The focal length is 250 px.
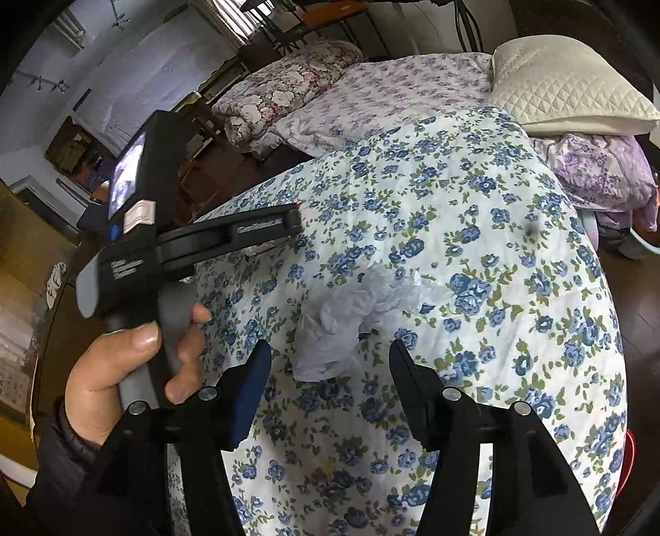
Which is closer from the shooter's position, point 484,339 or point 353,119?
point 484,339

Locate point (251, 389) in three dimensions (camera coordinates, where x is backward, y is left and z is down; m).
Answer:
(-0.086, 0.030, 0.040)

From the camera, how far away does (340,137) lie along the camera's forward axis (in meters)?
0.62

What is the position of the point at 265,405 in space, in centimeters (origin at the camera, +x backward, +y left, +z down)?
(-16.6, 4.8, 9.0)

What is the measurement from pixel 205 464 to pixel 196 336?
0.11 metres

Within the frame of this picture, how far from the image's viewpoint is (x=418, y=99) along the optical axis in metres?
0.57

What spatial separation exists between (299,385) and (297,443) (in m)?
0.04

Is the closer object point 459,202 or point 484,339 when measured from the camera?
point 484,339

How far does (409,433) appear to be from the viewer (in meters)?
0.12

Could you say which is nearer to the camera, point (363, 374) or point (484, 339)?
point (484, 339)

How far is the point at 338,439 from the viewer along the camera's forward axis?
0.432 ft

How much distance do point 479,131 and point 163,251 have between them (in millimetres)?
275

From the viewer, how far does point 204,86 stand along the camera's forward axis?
206.3 centimetres

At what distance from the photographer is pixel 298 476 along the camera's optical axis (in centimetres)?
12.9

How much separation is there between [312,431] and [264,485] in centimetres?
6.3

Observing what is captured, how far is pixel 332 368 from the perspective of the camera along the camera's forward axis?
15.2 centimetres

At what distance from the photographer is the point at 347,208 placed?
21.8cm

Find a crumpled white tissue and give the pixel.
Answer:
[351, 326]
